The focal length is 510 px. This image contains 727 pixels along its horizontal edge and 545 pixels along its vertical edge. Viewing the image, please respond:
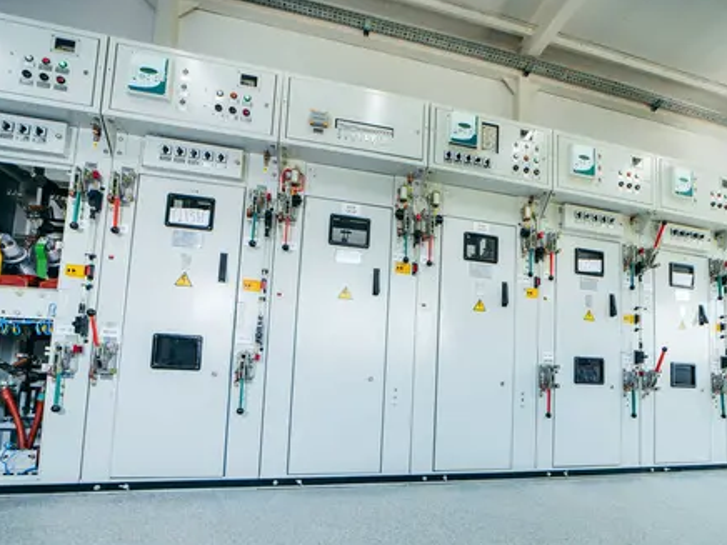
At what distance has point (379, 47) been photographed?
4990mm

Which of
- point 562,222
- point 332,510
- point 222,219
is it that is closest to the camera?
point 332,510

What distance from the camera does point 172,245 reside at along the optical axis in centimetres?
362

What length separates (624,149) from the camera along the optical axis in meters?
4.41

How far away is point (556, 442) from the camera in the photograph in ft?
13.6

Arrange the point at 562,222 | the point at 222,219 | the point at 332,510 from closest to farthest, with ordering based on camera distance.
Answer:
the point at 332,510, the point at 222,219, the point at 562,222

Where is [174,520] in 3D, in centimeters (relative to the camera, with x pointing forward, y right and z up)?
(284, -100, -133)

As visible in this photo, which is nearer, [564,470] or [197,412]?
[197,412]

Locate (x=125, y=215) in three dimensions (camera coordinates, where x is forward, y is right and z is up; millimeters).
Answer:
(3582, -1577, 380)

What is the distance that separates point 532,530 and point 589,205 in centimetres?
288

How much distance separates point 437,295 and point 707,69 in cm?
413

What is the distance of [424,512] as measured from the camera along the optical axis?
9.99 ft

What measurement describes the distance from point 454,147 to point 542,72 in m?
2.06

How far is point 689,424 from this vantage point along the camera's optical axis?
4.60 meters

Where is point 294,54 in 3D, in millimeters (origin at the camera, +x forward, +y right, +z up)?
(4813, -629, 2025)

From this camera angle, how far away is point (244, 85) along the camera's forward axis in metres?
3.60

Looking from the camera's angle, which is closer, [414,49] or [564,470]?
[564,470]

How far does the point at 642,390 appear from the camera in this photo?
4443 mm

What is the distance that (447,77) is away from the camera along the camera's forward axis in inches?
205

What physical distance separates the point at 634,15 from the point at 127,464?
5.52 metres

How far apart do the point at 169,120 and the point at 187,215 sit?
0.63m

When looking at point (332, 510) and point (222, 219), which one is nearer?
point (332, 510)

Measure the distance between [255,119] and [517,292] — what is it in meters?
2.45
